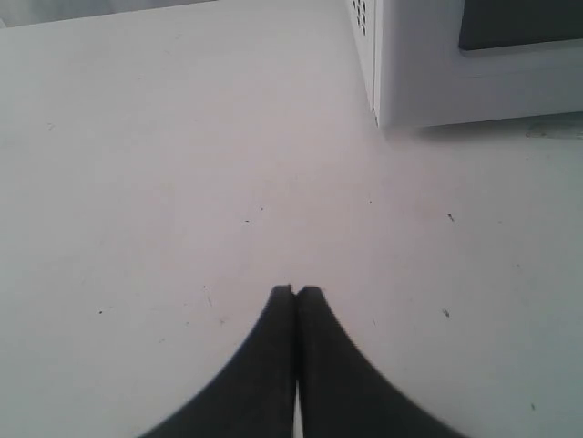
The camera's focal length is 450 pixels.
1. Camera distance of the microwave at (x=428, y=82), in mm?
It's 315 mm away.
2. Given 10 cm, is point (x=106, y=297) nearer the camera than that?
no
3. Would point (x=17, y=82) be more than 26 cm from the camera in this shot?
yes
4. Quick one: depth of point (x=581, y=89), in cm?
The depth is 31.8 cm.
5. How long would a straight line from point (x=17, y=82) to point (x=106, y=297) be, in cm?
The distance is about 39.1 cm.
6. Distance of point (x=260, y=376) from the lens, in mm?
Looks like 75 mm.
